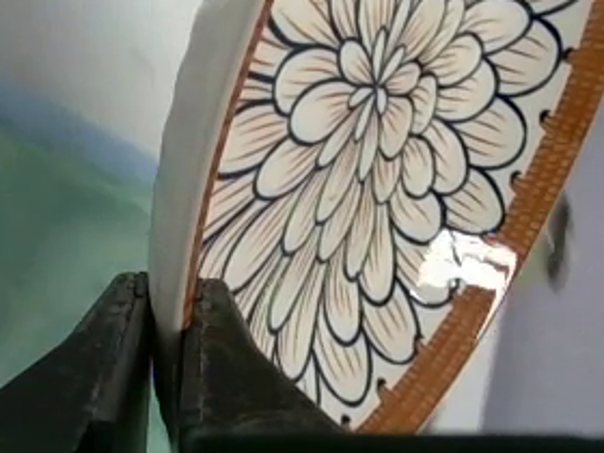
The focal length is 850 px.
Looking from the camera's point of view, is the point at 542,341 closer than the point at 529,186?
No

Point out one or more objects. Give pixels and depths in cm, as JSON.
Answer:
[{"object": "plate", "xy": [393, 85], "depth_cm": 21.1}]

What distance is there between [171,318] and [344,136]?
0.297 feet

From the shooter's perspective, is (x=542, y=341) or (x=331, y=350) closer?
(x=331, y=350)

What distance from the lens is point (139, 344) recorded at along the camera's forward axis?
11.1 cm

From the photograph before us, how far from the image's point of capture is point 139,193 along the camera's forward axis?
381mm

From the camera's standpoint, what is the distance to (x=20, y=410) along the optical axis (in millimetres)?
84

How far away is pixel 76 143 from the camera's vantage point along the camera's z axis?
1.131 feet

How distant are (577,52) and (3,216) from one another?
0.209 meters

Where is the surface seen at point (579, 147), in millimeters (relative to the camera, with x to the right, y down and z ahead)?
(85, -25, 273)

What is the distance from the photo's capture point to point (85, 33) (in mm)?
344

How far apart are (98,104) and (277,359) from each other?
7.48 inches

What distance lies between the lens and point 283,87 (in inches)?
6.57

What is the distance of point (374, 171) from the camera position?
22.3 centimetres

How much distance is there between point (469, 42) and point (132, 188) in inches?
7.36

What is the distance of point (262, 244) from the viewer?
0.605 ft

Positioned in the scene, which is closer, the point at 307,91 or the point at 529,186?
the point at 307,91

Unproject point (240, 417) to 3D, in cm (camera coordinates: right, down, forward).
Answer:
(-0.6, 1.9, 8.4)
